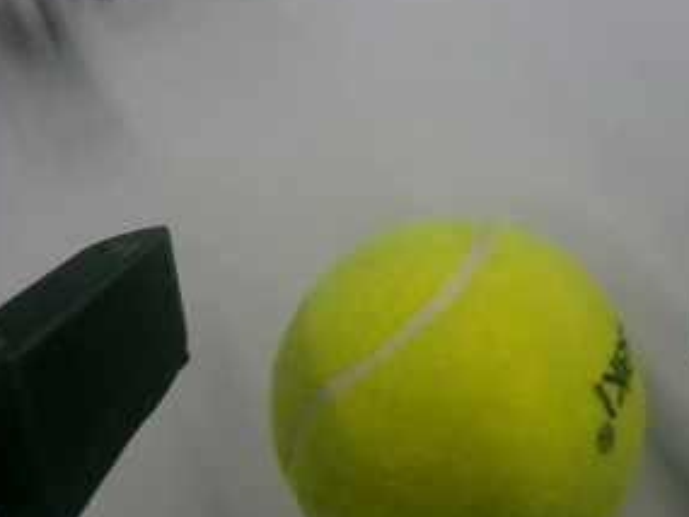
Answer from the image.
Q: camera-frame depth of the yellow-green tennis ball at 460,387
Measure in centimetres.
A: Approx. 6.8 centimetres.
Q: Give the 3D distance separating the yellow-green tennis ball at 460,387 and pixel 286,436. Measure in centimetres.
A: Approx. 3.1 centimetres.
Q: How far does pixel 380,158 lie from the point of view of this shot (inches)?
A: Approx. 6.3 inches.
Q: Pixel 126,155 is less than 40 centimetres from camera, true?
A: Yes.
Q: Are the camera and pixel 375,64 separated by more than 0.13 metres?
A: Yes.
